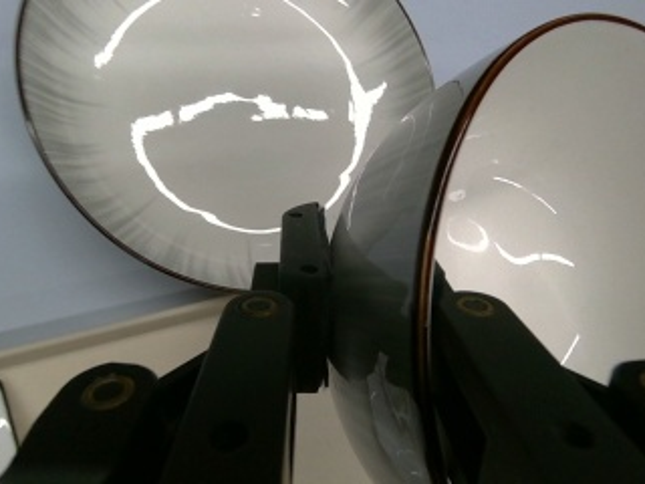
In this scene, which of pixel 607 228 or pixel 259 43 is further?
pixel 259 43

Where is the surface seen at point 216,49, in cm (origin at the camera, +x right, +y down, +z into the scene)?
(-5.0, -9.1, 20.6)

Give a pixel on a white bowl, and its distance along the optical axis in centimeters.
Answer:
[581,232], 14.3 centimeters

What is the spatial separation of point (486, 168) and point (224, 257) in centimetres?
11.0

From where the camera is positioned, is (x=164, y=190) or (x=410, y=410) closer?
(x=410, y=410)

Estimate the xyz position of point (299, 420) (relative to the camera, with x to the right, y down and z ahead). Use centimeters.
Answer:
(-1.1, 8.2, 20.1)

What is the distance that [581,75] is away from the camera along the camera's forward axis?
0.346ft

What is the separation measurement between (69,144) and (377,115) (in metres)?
0.146

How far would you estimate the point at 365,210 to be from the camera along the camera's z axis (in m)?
0.088

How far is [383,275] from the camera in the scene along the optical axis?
3.00 inches

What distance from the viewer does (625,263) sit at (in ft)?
0.449

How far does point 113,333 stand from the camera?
16.8 centimetres

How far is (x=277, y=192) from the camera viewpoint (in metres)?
0.208

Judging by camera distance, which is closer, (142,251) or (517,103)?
(517,103)

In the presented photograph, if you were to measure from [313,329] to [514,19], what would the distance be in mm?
306

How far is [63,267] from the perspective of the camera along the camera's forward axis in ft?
0.574

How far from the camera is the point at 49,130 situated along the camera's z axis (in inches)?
6.14

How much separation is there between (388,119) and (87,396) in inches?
8.08
